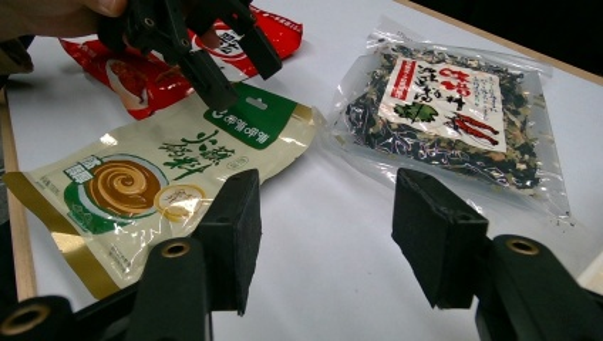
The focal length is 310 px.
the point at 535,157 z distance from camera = 23 centimetres
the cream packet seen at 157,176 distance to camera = 22 centimetres
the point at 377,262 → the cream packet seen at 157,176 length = 16 centimetres
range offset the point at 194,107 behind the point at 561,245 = 8 centimetres
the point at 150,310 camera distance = 5 centimetres
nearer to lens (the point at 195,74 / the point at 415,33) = the point at 195,74
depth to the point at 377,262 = 18 centimetres
